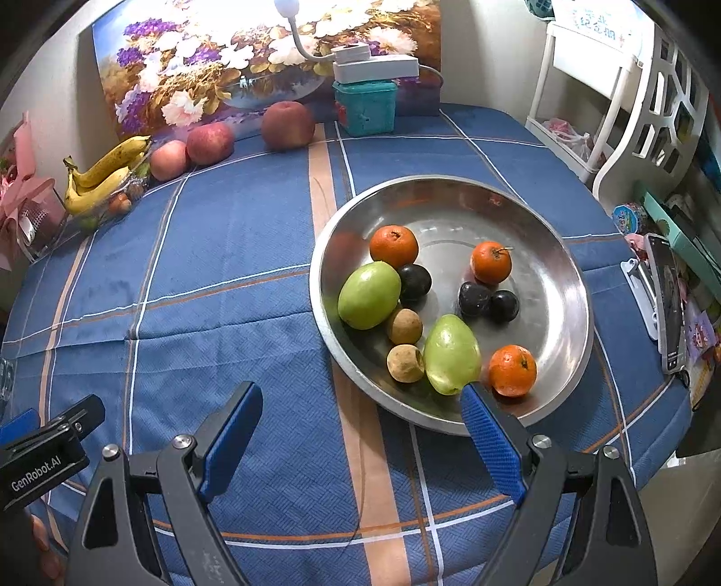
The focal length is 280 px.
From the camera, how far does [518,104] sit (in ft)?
1.36

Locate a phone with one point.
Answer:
(669,298)

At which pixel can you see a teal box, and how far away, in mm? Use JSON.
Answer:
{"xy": [366, 107], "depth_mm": 303}

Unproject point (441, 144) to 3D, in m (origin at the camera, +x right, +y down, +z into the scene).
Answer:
(0.117, -0.234, 0.330)

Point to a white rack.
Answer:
(631, 99)

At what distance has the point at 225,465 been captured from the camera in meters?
0.07

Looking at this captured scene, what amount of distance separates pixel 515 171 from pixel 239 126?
43.1 cm

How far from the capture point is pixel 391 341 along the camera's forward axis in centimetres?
18.8

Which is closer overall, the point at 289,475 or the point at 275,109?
the point at 289,475

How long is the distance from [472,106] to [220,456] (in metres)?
0.66

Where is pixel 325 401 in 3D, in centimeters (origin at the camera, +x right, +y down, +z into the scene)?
(-2.3, 6.2, 17.8)

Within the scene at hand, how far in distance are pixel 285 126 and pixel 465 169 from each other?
0.24m

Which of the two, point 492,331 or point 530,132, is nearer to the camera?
point 492,331

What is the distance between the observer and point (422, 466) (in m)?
0.15

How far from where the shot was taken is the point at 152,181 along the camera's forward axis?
328 mm

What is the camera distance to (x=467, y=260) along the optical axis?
23.2 centimetres

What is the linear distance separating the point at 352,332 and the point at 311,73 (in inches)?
15.90

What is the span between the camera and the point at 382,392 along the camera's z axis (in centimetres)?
15.0

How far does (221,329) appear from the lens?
0.21 metres

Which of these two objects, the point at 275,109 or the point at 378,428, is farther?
the point at 275,109

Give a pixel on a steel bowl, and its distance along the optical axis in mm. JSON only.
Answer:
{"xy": [568, 289], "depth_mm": 191}
